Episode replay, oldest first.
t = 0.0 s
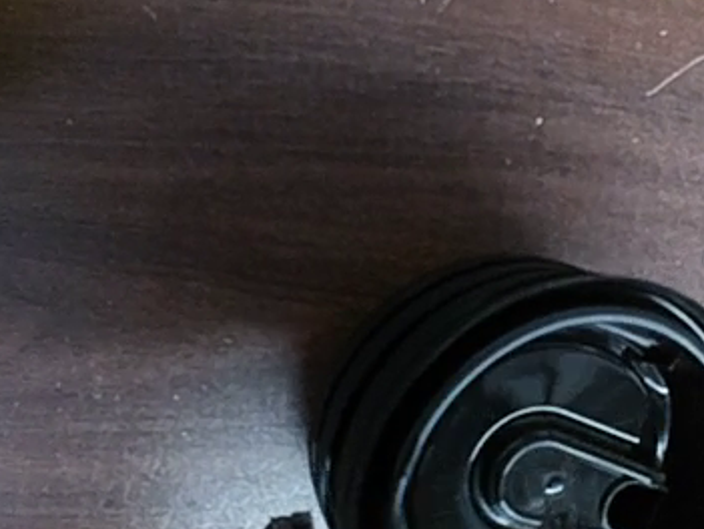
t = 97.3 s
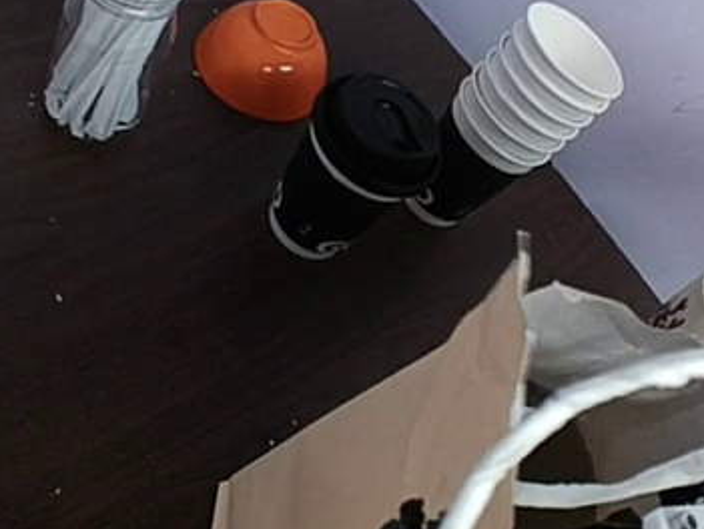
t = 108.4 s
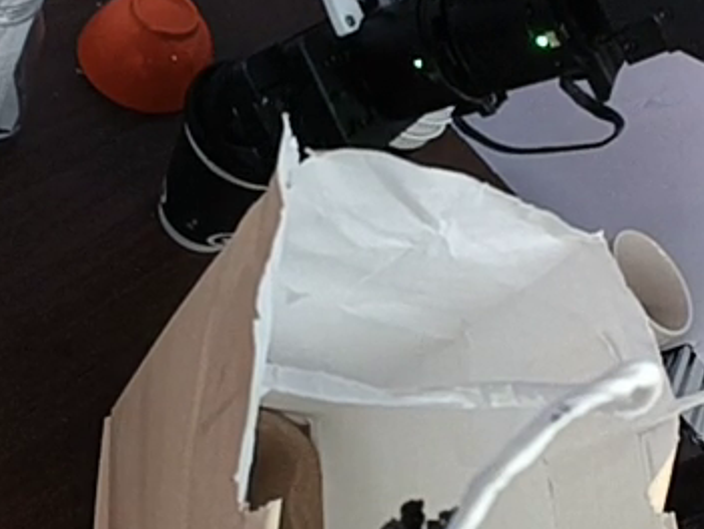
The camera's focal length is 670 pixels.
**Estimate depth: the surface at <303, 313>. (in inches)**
Roughly 10.1 inches

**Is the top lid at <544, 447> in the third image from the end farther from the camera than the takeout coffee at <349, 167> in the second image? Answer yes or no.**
No

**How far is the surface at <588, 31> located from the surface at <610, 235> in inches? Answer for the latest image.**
Roughly 19.9 inches

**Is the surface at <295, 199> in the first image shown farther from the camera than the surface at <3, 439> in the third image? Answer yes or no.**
No

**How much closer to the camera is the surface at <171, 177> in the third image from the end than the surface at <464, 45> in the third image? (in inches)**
4.3 inches

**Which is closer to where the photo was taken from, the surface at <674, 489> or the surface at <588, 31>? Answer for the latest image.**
The surface at <588, 31>

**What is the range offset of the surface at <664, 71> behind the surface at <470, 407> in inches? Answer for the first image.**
Roughly 1.9 inches

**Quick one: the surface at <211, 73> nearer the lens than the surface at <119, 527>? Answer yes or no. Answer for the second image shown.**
No

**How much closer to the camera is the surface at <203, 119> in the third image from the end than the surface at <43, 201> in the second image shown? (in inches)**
9.6 inches

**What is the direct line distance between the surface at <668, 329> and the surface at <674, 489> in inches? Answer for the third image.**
Roughly 7.0 inches

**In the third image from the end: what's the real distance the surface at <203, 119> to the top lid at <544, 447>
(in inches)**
Roughly 4.2 inches

